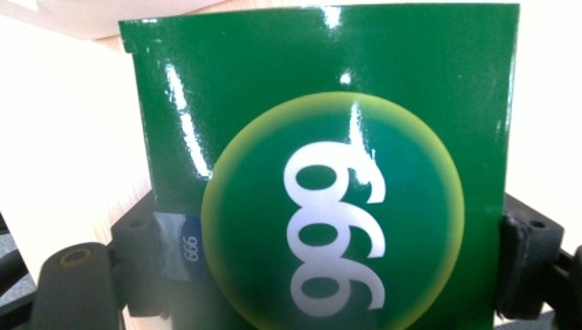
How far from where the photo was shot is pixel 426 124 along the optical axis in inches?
2.50

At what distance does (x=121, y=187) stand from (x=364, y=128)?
165 millimetres

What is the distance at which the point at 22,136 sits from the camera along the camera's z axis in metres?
0.170

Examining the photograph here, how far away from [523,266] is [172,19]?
0.305ft

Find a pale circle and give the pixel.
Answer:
[330, 206]

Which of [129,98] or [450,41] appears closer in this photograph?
[450,41]

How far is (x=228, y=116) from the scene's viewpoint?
0.210 ft

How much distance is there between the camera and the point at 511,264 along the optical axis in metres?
0.068

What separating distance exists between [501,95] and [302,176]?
46 mm

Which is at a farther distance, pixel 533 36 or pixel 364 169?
pixel 533 36

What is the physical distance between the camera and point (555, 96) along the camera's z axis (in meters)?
0.166

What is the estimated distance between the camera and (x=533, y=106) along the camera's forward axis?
0.167m

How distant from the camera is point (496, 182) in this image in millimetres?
67

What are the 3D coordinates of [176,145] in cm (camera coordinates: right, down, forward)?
(-2.5, -0.4, 6.6)

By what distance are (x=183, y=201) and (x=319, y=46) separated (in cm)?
4.5

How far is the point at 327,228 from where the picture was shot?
0.221 feet

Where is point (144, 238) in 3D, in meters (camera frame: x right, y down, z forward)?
(-0.034, 0.017, 0.068)

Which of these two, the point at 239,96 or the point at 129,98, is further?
the point at 129,98
